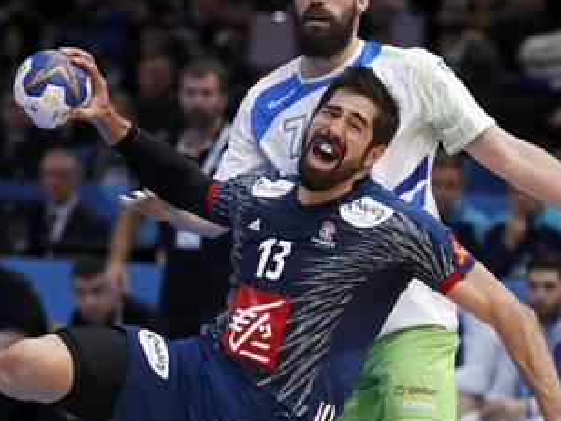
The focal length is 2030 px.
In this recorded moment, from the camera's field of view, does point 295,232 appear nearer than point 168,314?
Yes

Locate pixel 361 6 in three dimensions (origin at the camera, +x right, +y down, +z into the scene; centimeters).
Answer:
(27, -69, 685)

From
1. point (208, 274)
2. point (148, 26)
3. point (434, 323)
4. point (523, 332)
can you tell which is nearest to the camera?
point (523, 332)

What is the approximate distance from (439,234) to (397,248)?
0.13 m

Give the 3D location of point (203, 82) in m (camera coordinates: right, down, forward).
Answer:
(-0.37, -0.61, 9.81)

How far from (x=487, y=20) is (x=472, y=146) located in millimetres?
7180

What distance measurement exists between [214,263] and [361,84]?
362cm

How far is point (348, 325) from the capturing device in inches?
233

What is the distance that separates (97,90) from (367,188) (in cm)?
90

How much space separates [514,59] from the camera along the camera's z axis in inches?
535

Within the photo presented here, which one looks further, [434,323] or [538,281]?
[538,281]

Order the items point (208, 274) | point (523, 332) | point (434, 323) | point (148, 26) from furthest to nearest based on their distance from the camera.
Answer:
point (148, 26) > point (208, 274) > point (434, 323) > point (523, 332)

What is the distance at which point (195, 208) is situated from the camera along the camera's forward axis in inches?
243

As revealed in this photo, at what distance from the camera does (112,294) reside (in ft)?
35.4

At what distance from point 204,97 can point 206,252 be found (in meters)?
0.80

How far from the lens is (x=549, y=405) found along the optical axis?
18.1 feet

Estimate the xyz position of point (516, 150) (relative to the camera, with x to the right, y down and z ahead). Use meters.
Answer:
(0.76, -0.19, 6.57)

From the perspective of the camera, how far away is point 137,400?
19.0ft

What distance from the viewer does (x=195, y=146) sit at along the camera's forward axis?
9.75 metres

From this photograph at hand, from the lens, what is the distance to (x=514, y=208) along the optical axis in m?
10.9

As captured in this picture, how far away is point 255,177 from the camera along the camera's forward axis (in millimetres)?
6158

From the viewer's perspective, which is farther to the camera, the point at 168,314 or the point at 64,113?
the point at 168,314

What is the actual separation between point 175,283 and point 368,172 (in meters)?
3.78
